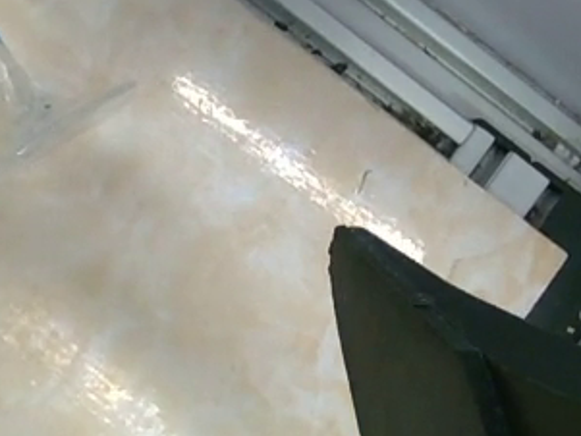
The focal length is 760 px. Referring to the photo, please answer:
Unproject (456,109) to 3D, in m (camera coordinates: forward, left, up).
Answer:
(0.334, -0.070, 0.047)

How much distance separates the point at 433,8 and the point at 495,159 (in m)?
0.077

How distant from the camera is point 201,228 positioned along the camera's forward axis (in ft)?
0.968

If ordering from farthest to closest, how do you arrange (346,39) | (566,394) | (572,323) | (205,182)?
(572,323)
(346,39)
(205,182)
(566,394)

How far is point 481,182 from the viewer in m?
0.336

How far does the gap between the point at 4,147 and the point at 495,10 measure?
0.213 metres

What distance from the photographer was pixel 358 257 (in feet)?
0.438

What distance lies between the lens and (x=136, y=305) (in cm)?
29.3

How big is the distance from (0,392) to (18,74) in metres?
0.123

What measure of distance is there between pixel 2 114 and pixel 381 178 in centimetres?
15.0

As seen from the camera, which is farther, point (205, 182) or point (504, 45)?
point (504, 45)

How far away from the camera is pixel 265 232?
0.984 ft

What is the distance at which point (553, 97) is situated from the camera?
37.1 centimetres

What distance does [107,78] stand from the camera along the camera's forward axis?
283 millimetres

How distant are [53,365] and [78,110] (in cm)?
9.9

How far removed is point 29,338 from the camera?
287 millimetres

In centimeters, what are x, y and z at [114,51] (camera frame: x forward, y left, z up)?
(28.2, 6.8, 6.4)

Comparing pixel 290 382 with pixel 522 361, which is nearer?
pixel 522 361

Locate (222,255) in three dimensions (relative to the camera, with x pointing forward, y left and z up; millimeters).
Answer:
(298, 27, -14)

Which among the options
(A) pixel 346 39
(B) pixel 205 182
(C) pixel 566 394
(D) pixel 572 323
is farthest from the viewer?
(D) pixel 572 323

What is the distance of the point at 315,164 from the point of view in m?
0.301
